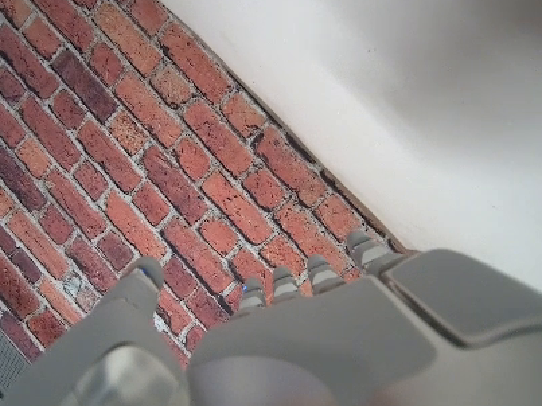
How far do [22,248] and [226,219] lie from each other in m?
0.521

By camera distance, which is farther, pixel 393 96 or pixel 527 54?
pixel 393 96

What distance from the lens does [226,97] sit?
655mm

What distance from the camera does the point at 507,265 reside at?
279mm

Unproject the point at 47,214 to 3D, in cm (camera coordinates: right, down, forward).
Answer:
(-54.0, 2.5, 66.5)

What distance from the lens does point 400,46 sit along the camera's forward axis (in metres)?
0.180

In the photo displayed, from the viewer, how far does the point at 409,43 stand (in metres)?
0.173

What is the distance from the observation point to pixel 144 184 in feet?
2.154

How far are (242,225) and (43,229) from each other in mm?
488

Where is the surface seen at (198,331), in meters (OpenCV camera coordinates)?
(-0.170, 0.274, 0.660)

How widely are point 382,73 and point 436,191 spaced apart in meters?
0.120

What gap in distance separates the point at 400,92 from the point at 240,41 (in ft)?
0.798

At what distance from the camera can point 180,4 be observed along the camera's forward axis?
1.554 ft

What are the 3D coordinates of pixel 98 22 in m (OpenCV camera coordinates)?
(-0.391, -0.373, 0.660)

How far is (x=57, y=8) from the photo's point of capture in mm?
662

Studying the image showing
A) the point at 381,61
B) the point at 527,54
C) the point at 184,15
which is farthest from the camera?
the point at 184,15

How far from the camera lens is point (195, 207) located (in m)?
0.656

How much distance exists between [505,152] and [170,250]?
0.611 meters

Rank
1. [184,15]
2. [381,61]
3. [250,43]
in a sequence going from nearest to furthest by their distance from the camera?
[381,61] → [250,43] → [184,15]

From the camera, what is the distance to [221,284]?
2.156 ft

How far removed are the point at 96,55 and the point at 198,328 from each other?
61.8 centimetres

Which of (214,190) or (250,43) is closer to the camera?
(250,43)
